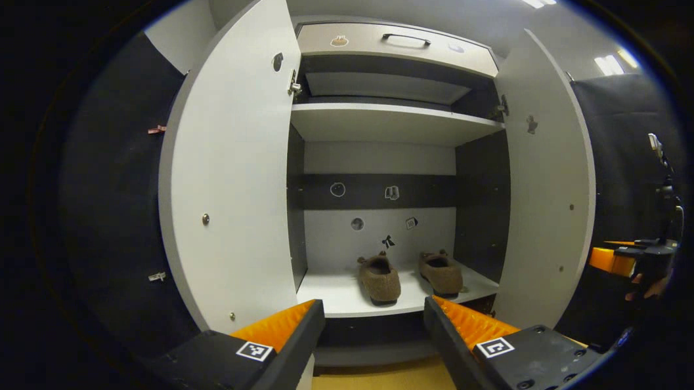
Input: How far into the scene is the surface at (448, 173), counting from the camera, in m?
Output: 0.647 m.
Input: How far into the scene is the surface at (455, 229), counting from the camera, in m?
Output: 0.627 m.
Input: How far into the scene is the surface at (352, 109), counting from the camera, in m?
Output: 0.379 m.
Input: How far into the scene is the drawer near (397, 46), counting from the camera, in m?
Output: 0.364 m.
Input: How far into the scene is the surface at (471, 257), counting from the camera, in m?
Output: 0.516 m.
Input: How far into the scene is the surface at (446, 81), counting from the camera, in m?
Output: 0.454 m.
